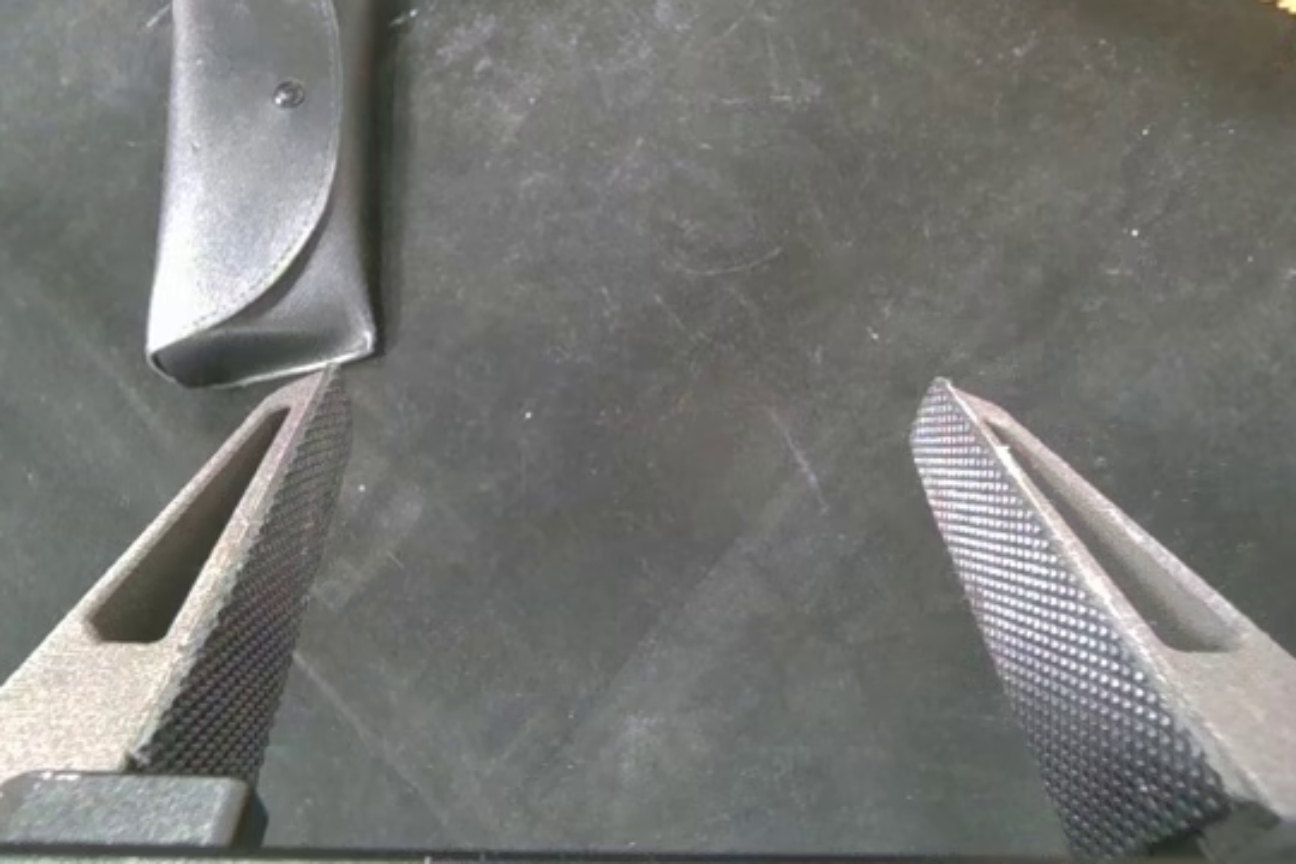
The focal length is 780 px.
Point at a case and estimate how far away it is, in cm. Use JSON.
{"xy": [262, 195], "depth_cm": 24.8}
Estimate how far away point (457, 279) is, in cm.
26.1
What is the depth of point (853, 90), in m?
0.241
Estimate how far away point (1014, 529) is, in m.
0.094
